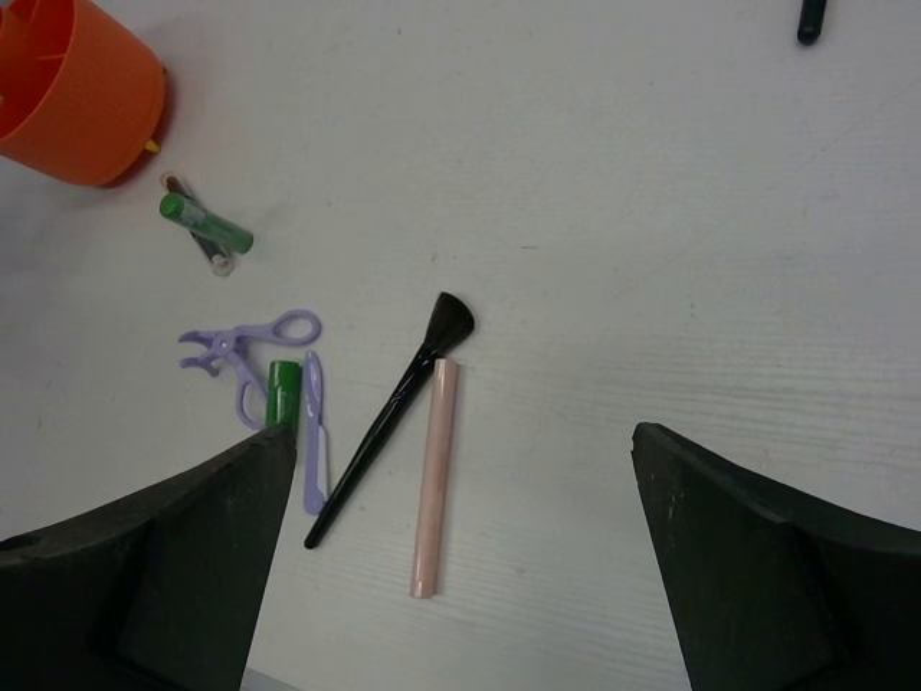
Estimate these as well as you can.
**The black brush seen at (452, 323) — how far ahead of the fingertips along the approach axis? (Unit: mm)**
146 mm

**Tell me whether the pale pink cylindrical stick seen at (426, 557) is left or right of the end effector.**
left

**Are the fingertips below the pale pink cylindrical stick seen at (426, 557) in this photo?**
no

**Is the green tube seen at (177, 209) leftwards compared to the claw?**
yes

